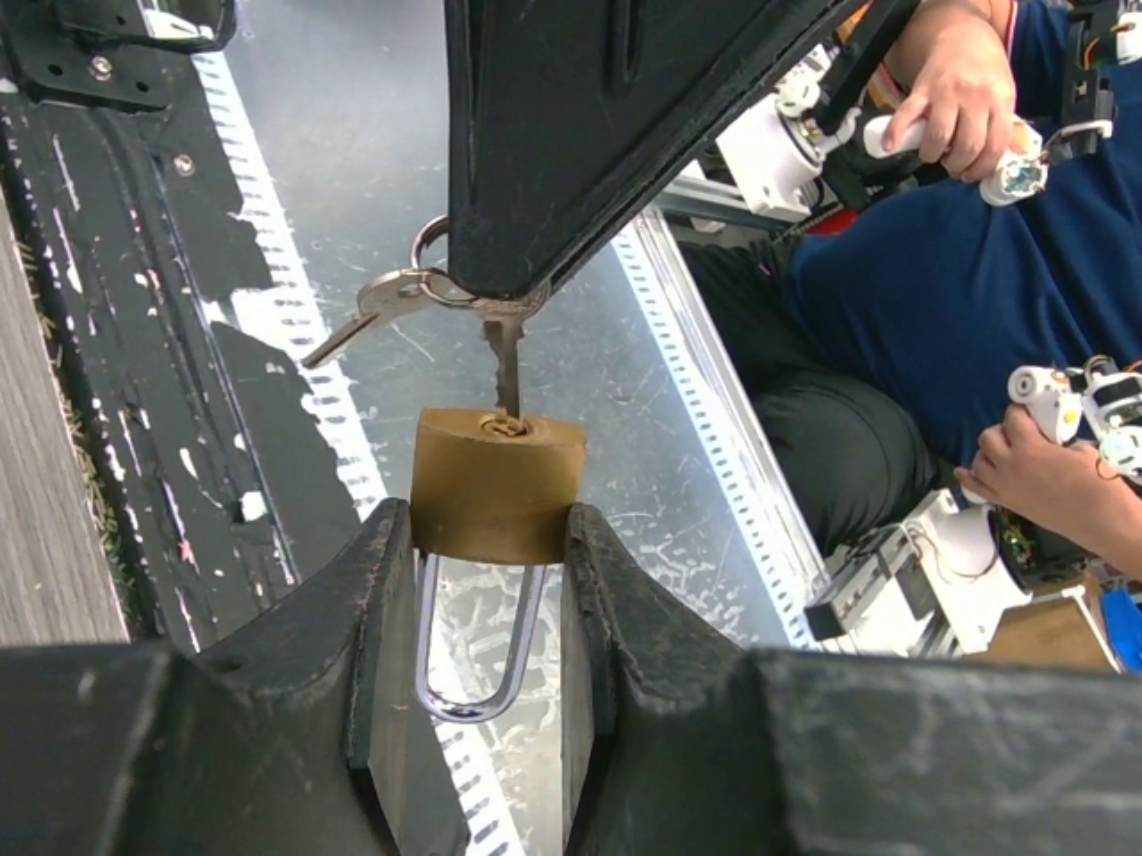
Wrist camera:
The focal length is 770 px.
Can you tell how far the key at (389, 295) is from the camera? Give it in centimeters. Around 13.6cm.
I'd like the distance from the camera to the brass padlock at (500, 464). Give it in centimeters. Around 13.1cm.
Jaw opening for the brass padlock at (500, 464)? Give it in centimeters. Around 2.9cm.
